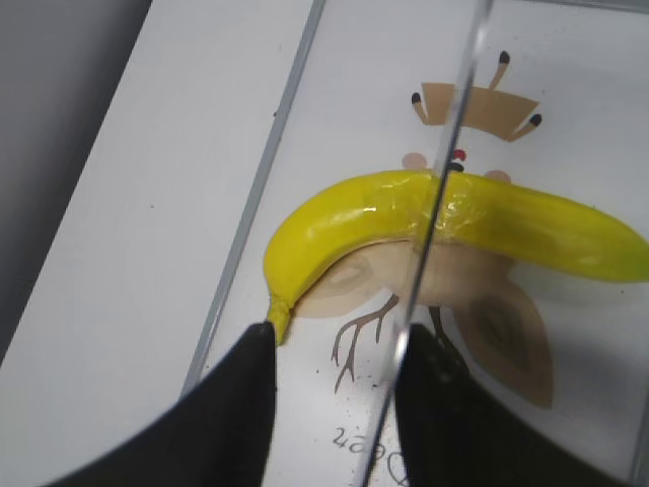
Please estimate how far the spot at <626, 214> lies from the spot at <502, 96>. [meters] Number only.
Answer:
0.081
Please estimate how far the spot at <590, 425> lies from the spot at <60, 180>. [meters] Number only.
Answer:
0.349
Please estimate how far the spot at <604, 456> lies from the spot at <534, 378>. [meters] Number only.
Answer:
0.041
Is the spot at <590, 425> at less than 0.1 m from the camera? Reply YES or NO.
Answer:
NO
